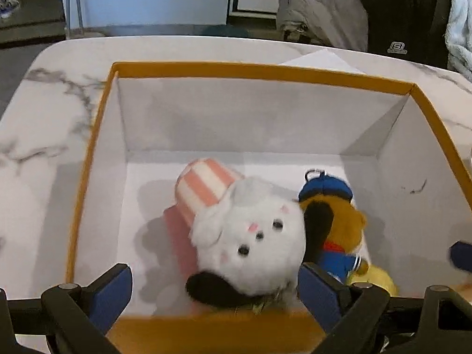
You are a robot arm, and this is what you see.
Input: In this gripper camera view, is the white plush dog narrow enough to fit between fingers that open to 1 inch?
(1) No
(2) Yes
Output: (1)
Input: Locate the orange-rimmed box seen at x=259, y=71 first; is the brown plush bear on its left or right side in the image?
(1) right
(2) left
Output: (1)
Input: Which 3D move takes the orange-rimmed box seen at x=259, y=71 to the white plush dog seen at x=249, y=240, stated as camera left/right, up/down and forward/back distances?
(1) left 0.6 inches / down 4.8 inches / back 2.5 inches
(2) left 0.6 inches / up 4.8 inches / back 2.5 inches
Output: (1)
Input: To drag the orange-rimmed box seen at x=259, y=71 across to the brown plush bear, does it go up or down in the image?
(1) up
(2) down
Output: (2)
